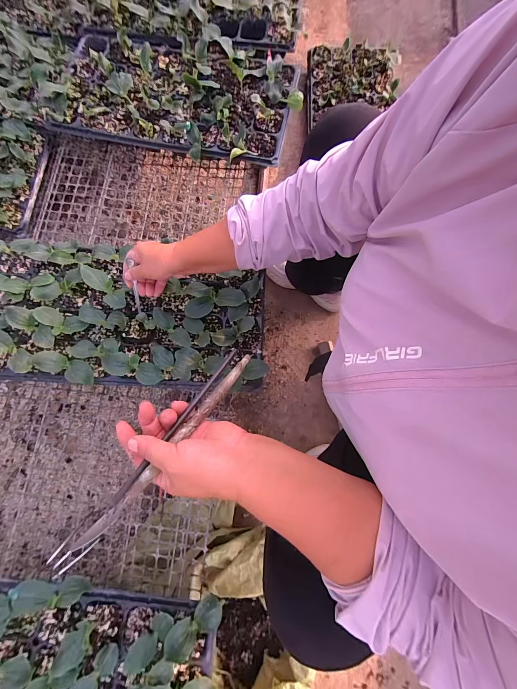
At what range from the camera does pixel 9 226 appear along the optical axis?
1.818ft

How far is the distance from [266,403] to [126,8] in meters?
0.962

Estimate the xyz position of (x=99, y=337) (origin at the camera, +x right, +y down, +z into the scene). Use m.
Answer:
(-0.280, -0.014, 0.486)

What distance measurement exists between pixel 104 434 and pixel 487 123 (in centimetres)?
81.6

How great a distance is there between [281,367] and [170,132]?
1.880 ft

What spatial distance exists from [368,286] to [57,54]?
911 mm

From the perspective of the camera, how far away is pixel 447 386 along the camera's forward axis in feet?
0.612

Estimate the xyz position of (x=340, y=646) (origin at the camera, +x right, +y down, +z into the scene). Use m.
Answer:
(0.068, 0.259, 0.266)

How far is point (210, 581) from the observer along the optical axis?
1.698 ft

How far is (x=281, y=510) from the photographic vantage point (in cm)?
22.9

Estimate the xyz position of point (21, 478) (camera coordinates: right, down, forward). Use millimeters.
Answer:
(-579, 322, 677)

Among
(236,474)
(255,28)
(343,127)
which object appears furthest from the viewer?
(255,28)

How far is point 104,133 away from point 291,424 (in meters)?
0.761

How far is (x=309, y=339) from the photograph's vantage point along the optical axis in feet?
2.474

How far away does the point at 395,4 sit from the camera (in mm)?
1040

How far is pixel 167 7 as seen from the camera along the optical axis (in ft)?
1.987

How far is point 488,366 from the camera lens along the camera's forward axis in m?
0.171

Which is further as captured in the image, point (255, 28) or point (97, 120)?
point (255, 28)

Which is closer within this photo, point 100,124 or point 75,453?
point 100,124

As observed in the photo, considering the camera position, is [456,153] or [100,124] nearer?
[456,153]

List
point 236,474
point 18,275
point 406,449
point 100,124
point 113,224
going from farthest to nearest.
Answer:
point 113,224
point 100,124
point 18,275
point 236,474
point 406,449

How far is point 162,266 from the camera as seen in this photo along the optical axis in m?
0.397

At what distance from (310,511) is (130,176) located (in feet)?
3.231
